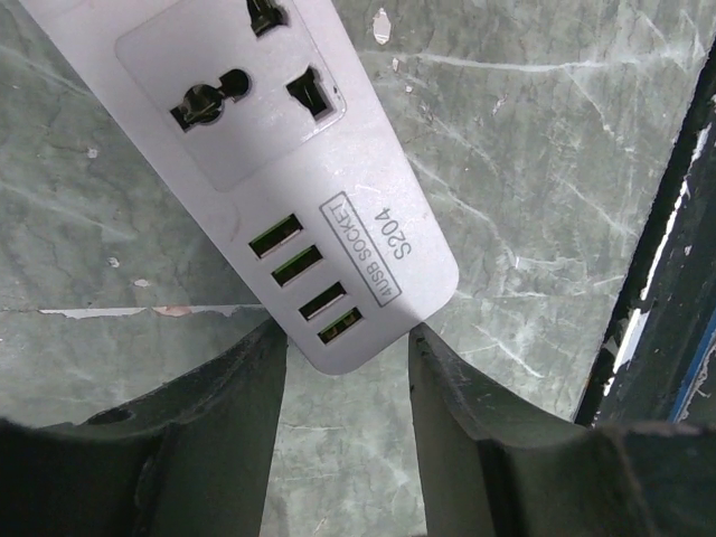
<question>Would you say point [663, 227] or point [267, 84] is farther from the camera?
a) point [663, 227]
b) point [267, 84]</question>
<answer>a</answer>
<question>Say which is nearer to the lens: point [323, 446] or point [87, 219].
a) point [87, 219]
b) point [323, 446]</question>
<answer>a</answer>
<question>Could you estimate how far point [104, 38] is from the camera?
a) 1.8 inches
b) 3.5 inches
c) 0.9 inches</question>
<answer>b</answer>
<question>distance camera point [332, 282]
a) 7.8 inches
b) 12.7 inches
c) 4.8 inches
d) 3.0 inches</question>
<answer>c</answer>
